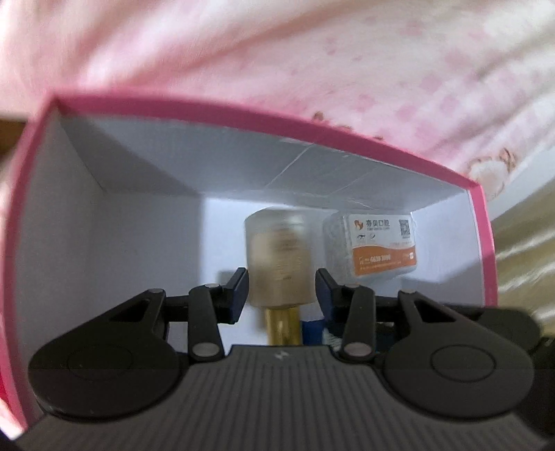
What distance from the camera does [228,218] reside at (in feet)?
0.606

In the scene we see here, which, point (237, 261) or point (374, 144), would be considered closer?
point (374, 144)

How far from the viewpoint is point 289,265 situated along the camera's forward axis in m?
0.154

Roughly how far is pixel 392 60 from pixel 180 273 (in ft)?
0.645

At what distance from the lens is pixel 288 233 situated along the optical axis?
0.518 feet

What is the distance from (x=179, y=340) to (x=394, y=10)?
0.241 m

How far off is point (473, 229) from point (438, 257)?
4.5 centimetres

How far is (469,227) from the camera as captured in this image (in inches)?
6.91

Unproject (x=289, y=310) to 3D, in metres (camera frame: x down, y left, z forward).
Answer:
(0.060, -0.006, 0.154)

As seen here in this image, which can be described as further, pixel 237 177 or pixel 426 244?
pixel 426 244

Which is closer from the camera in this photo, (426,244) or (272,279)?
(272,279)

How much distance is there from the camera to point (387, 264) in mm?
198

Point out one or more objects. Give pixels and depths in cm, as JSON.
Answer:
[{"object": "orange-and-white card box", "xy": [378, 246], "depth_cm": 19.7}, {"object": "pink patterned blanket", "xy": [312, 69], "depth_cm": 13.6}, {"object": "frosted foundation bottle", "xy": [279, 264], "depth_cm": 15.4}]

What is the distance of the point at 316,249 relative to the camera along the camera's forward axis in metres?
0.208

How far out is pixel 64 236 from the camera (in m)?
0.097

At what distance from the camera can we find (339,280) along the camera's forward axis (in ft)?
0.627

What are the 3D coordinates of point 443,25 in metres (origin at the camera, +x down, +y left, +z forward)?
(-0.118, -0.102, 0.104)

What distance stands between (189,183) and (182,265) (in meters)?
0.057
